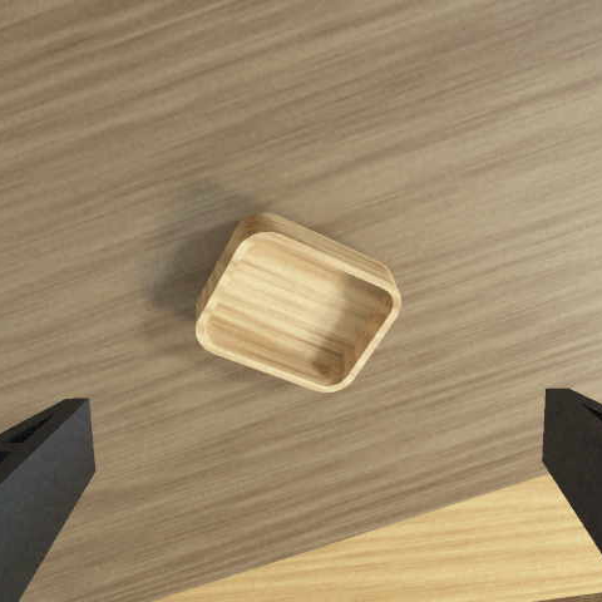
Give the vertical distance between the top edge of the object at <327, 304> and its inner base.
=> 1.5cm.
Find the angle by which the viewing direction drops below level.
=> 58°.
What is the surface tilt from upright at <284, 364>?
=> 1°.
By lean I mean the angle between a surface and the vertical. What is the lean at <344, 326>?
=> 90°.
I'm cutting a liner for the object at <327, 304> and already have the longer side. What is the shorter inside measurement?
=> 5.4cm.
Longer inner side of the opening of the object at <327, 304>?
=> 6.7cm.
